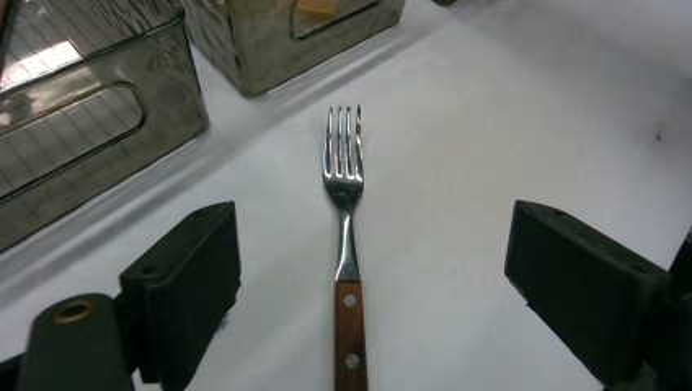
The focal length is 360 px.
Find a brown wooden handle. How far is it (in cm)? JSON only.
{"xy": [350, 326], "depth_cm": 16.6}
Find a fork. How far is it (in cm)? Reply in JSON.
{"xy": [341, 158], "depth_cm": 21.9}
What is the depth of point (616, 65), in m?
0.30
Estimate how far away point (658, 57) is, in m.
0.32
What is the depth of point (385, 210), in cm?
20.6
